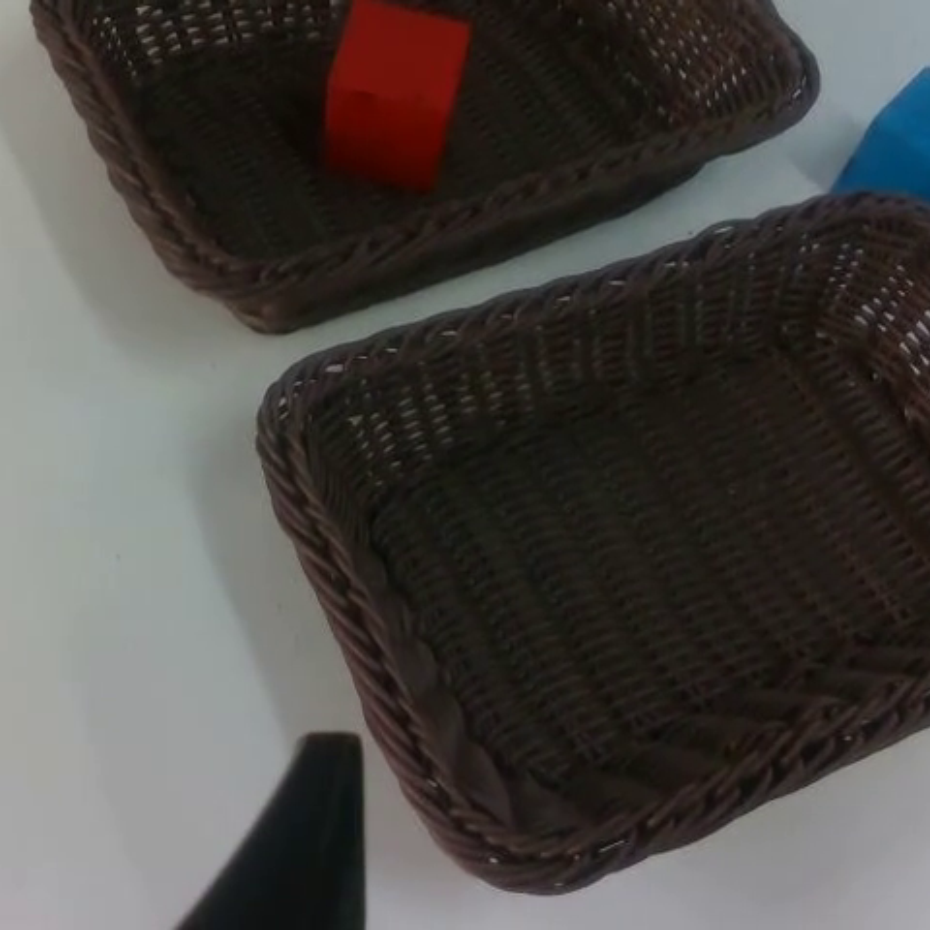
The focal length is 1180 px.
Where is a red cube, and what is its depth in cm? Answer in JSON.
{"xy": [396, 76], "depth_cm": 47.4}
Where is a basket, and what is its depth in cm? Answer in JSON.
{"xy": [632, 524], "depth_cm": 45.1}
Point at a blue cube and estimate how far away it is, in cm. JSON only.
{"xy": [921, 150], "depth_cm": 51.2}
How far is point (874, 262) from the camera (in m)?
0.476
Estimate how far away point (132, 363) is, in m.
0.479
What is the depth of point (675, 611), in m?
0.434
